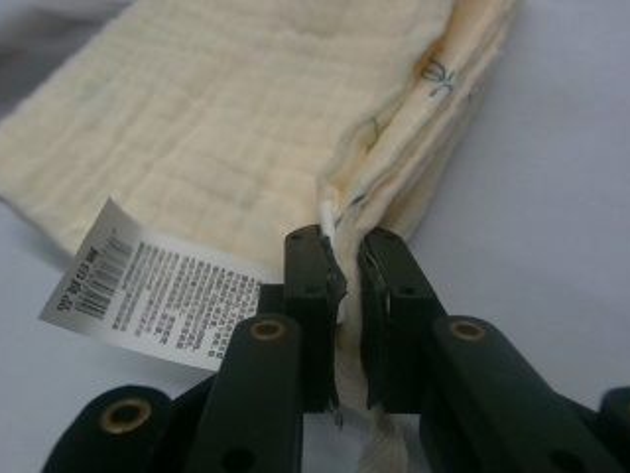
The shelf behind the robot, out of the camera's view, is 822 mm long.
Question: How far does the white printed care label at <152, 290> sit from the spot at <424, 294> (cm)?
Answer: 6.6 centimetres

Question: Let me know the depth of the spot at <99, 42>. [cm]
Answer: 19.5 centimetres

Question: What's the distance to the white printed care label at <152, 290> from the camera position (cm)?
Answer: 10.4 centimetres

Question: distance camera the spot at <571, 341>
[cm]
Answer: 10.4 centimetres

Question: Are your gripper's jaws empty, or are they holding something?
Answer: They are holding part of the cream-coloured cloth.

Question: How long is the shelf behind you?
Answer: It is 822 mm long.

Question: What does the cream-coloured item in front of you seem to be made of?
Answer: It seems to be made of a soft, crinkled woven fabric, like cotton gauze.

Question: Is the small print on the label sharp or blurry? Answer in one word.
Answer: Blurry

